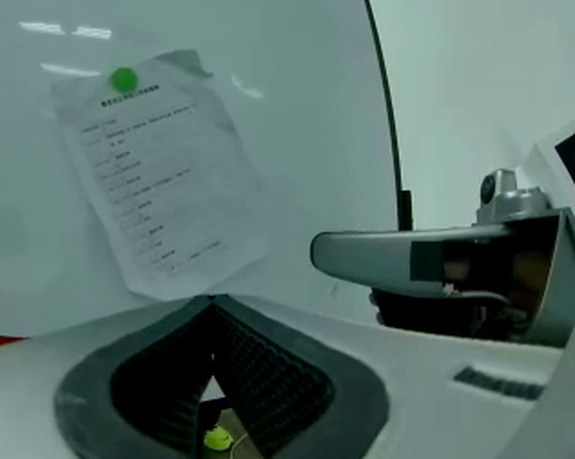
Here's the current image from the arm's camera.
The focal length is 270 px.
Estimate depth: the sheet at (162, 175).
Answer: 29.6 centimeters
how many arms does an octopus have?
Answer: An octopus has eight arms.
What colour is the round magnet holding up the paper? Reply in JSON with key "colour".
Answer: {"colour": "green"}
What's the camera depth reading for the surface at (294, 227)?
Answer: 42.2 centimeters
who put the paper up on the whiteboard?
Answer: I can't tell from the photo who put it up.
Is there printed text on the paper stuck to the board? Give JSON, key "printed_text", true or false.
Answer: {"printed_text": true}
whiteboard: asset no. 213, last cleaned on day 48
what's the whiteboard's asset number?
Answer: Asset no. 213
